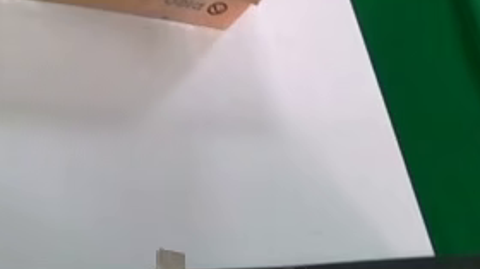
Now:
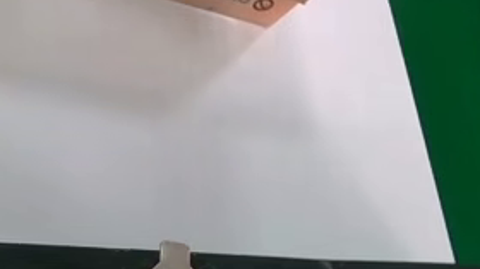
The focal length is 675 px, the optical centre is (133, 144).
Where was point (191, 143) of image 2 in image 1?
[156, 155]
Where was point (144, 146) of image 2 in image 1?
[110, 164]
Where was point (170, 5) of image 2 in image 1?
[126, 19]
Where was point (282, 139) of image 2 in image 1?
[248, 141]
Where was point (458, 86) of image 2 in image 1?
[430, 62]
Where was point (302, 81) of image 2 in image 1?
[265, 80]
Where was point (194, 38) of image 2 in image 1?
[152, 49]
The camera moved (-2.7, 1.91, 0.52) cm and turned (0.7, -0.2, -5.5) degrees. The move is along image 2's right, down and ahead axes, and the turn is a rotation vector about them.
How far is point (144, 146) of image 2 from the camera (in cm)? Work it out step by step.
In image 1: (110, 164)
Lens distortion: small
Corrected for the turn = (110, 164) rotated by (-0.7, 0.2, 5.5) degrees = (110, 170)
Shift in x = 110 - 144 = -34 px
Pixels from centre = 110 - 133 = -23 px
Depth = (focal length · move right - pixels from centre · move ahead) / shift = (675 · (-2.7) - (-23) · 0.52) / (-34) = (-1822.5 - (-11.96)) / (-34) = -1810.54 / (-34) = 53.3 cm
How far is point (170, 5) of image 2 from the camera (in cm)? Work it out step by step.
In image 1: (126, 19)
Lens distortion: small
Corrected for the turn = (126, 19) rotated by (-0.7, 0.2, 5.5) degrees = (140, 28)
Shift in x = 140 - 170 = -30 px
Pixels from centre = 140 - 133 = 7 px
Depth = (focal length · move right - pixels from centre · move ahead) / shift = (675 · (-2.7) - 7 · 0.52) / (-30) = (-1822.5 - 3.64) / (-30) = -1826.14 / (-30) = 60.9 cm
